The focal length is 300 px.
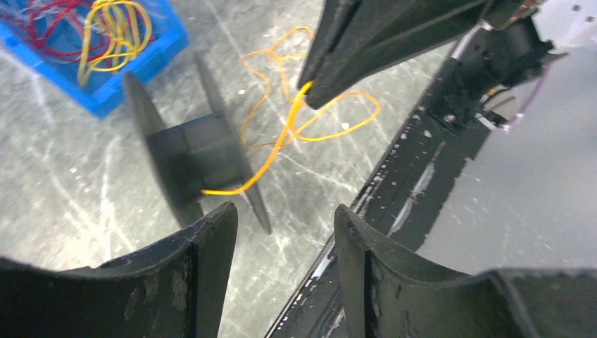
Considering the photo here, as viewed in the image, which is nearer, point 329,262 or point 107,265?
point 107,265

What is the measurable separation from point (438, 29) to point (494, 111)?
461mm

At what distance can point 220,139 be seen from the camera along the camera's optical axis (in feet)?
0.94

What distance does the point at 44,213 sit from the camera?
368 millimetres

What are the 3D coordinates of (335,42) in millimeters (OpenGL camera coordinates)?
(15, 50, -118)

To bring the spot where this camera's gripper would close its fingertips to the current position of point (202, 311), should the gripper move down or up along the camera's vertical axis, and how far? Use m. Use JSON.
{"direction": "down", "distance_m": 0.027}

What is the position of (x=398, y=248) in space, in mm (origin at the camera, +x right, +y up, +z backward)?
(29, -23, -88)

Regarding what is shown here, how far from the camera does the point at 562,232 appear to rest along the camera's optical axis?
50.0 cm

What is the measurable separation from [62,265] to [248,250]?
224 millimetres

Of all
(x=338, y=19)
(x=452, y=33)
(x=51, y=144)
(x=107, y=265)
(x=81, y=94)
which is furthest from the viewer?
(x=51, y=144)

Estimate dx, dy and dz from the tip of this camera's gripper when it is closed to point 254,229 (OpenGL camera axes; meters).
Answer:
(-0.052, -0.062, -0.262)

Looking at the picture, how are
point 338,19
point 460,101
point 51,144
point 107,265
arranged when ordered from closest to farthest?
point 107,265, point 338,19, point 51,144, point 460,101

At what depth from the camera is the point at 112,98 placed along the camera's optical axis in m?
0.36

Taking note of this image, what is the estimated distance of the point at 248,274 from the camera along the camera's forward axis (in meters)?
0.40

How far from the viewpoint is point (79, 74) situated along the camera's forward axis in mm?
367

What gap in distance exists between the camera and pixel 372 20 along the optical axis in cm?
10.2

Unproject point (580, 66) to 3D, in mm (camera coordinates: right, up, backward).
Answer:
(526, 194, -560)

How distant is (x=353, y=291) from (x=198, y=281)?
0.160 ft

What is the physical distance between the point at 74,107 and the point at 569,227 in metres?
0.78

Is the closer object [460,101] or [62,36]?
[62,36]

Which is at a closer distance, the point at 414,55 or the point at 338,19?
the point at 338,19

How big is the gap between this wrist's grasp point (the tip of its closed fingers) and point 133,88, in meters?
0.19

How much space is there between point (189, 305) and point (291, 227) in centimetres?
34.1

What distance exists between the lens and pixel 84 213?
376mm

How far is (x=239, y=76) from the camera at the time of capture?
439 mm

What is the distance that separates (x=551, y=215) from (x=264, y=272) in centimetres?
48.1

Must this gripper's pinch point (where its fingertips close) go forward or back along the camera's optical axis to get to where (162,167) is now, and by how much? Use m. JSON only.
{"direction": "forward", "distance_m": 0.091}
